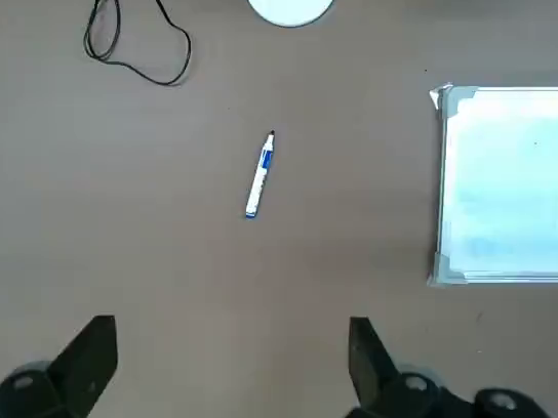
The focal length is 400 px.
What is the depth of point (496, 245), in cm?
60.1
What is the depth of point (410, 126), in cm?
59.6
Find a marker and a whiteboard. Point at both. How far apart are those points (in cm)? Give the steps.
Marker: pixel (258, 175), depth ≈ 60.4 cm
Whiteboard: pixel (511, 183), depth ≈ 59.1 cm
Gap in the image plane ≈ 37.8 cm
Depth gap = 60.4 - 59.1 = 1.3 cm
Distance = √(gap in the image plane² + depth gap²) = √(37.8² + 1.3²) = 37.8 cm
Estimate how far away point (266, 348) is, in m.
0.638
